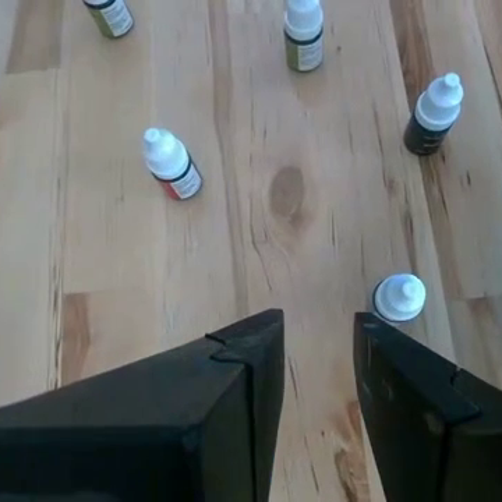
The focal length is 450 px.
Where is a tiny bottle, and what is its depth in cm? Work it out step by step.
Pixel: (307, 42)
Opposite edges: (285, 36), (321, 36)
Span in the image = 321 − 285 = 36 px
True span ≈ 1.7 cm
Depth = focal length × true span ÷ span in the image = 450 × 1.7 ÷ 36 = 21.2 cm
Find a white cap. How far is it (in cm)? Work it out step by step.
Pixel: (437, 110)
Opposite edges: (422, 126), (461, 81)
Span in the image = √((461 − 422)² + (126 − 81)²) = 60 px
True span ≈ 2.3 cm
Depth = focal length × true span ÷ span in the image = 450 × 2.3 ÷ 60 = 17.2 cm
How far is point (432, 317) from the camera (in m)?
0.200
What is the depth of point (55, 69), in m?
0.246
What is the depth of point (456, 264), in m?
0.205
